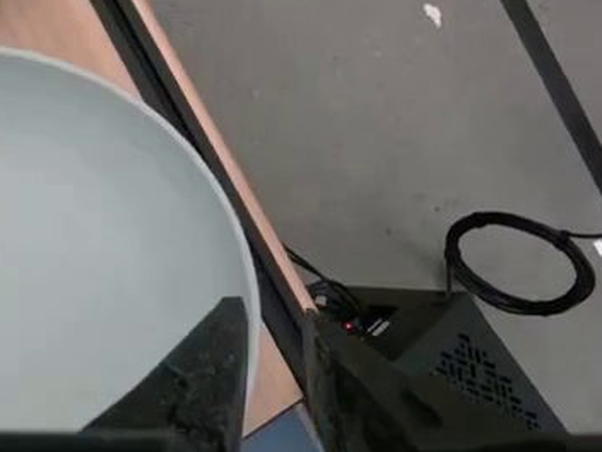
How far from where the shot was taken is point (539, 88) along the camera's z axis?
4.874ft

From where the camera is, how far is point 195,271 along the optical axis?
0.707ft

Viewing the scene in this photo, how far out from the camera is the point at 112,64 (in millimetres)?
225

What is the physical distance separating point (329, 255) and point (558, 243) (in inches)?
16.87

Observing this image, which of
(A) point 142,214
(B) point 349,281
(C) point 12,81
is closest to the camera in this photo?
(C) point 12,81

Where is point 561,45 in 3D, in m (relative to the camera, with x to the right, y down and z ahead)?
(0.654, -0.461, 1.524)

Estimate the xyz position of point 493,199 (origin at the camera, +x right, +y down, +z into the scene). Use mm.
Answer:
(447, -63, 1402)

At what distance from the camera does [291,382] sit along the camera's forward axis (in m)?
0.246

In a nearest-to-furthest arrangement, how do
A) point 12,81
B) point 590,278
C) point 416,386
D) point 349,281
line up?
1. point 416,386
2. point 12,81
3. point 590,278
4. point 349,281

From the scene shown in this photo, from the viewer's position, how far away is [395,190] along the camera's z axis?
130.7cm

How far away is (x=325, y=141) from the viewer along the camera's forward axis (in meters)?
1.253

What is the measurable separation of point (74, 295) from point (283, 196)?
99.8 centimetres

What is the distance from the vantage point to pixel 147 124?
19.8cm

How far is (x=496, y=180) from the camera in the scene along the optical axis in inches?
55.55

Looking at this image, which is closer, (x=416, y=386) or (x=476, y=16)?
(x=416, y=386)

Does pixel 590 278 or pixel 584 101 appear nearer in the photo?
pixel 590 278

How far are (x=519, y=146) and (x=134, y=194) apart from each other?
4.521 feet

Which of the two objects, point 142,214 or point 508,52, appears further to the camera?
point 508,52

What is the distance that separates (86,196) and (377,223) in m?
1.100

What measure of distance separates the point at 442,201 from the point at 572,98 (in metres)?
0.477

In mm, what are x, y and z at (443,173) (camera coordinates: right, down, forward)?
(324, -122, 1357)

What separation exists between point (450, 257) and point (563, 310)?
0.231m

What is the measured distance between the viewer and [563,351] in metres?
1.430
